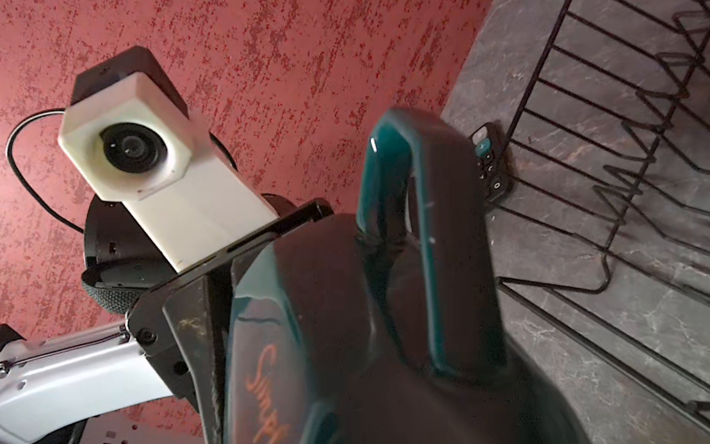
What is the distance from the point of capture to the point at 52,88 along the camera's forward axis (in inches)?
24.08

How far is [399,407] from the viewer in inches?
2.71

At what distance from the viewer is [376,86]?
2.394 feet

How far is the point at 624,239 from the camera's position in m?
0.351

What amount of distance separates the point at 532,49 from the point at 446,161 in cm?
54.0

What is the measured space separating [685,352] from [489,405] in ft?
1.005

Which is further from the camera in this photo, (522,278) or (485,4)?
(485,4)

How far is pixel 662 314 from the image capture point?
0.306m

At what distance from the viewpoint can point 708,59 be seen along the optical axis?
33.6cm

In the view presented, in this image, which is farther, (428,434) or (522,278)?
(522,278)

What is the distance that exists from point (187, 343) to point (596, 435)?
12.51 inches

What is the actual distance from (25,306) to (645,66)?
0.863 meters

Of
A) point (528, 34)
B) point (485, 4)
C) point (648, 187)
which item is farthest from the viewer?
point (485, 4)

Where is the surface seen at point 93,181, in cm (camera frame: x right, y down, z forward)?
(-8.9, -1.3, 15.4)

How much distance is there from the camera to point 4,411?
0.323 metres

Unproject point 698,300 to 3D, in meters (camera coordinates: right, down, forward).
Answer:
(0.223, 0.048, 0.266)

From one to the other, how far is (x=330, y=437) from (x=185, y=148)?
0.391 feet

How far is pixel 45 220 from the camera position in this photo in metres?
0.656

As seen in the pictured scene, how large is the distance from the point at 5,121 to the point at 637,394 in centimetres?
78.0

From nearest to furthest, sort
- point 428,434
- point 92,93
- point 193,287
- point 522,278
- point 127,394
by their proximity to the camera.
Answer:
point 428,434 < point 92,93 < point 193,287 < point 127,394 < point 522,278

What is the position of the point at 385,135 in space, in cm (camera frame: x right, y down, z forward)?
(0.8, -2.1, 11.1)

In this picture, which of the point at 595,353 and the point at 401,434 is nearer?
the point at 401,434

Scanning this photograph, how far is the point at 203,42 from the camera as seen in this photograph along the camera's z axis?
25.31 inches
